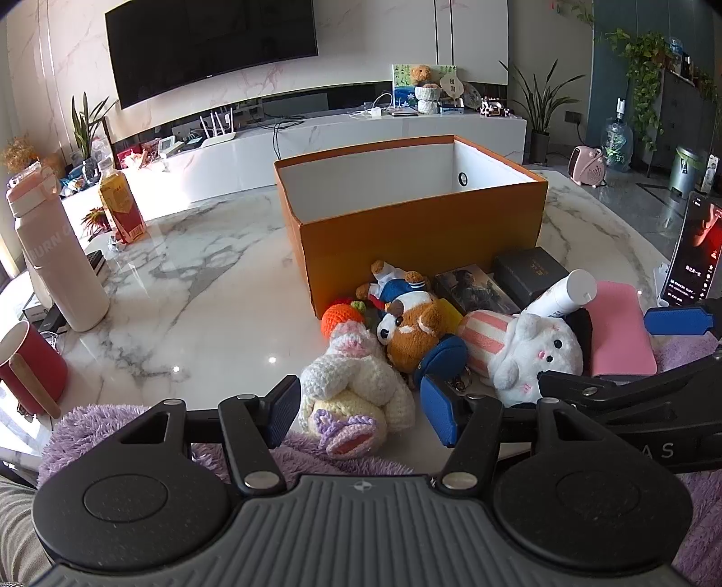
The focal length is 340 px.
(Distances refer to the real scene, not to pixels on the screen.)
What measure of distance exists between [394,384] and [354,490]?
0.162m

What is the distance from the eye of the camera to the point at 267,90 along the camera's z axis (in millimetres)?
1550

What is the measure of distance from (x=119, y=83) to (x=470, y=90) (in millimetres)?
2038

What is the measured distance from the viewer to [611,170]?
177.9cm

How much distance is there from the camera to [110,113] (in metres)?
1.368

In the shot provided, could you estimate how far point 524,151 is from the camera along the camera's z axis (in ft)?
5.791

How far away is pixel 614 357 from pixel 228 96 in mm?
2016

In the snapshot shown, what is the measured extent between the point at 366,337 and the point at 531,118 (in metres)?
2.105

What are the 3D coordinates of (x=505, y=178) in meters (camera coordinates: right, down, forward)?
(0.184, -0.160, 0.385)

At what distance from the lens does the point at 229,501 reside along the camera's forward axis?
0.171 feet

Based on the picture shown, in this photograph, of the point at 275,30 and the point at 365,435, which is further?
the point at 275,30

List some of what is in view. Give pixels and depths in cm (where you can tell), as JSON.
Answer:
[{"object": "red cup", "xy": [31, 366]}, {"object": "brown plush dog", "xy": [415, 330], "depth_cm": 24.4}, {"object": "amber bottle", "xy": [119, 203], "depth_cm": 50.1}, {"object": "open orange box", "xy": [419, 226], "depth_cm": 32.4}, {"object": "crocheted white-and-yellow bunny", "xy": [356, 389], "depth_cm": 21.0}]

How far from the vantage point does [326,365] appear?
0.683 ft

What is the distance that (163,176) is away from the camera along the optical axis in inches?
60.58

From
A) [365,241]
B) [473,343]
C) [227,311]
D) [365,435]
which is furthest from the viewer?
[227,311]

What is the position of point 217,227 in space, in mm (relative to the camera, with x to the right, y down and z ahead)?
(-252, -131, 539)

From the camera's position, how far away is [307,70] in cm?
150.3

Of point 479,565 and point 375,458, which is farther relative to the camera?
point 375,458
